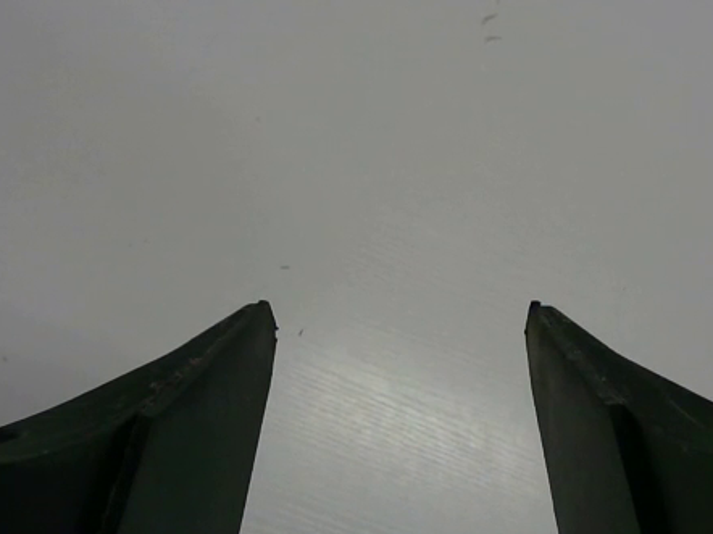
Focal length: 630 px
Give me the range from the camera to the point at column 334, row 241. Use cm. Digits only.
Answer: 38
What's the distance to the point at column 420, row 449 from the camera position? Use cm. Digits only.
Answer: 37
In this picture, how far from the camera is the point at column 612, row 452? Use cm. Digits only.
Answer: 8
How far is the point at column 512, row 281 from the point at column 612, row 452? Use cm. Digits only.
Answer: 33
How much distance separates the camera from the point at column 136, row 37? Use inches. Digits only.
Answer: 15
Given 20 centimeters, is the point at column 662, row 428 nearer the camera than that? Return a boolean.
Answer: true
